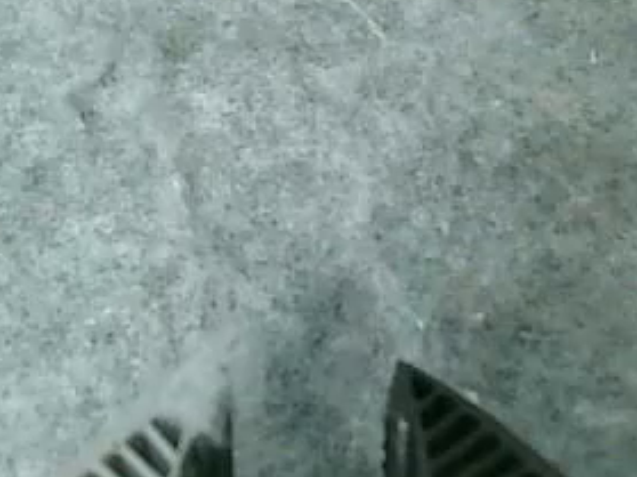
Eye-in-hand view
Give the depth of the spot at pixel (494, 309) relative to the camera. Around 16.4 centimetres.
Could you work out the distance between the spot at pixel (341, 473) and the spot at pixel (295, 176)? Around 4.9 centimetres.
In this picture, how far from the camera is the spot at pixel (277, 421)? Around 15.9 centimetres.
Depth to the spot at pixel (348, 170), please. Around 17.1 centimetres.
I want to know how far the spot at pixel (606, 377) is from the spot at pixel (348, 170). Around 5.3 centimetres.
How far does the spot at pixel (202, 87) sit from the spot at pixel (494, 309)? Around 6.2 centimetres.
Tell me the distance from the viewpoint to the spot at pixel (295, 176). Around 17.1 centimetres.
What depth does the camera see the spot at pixel (606, 377) at? Around 16.0 centimetres.
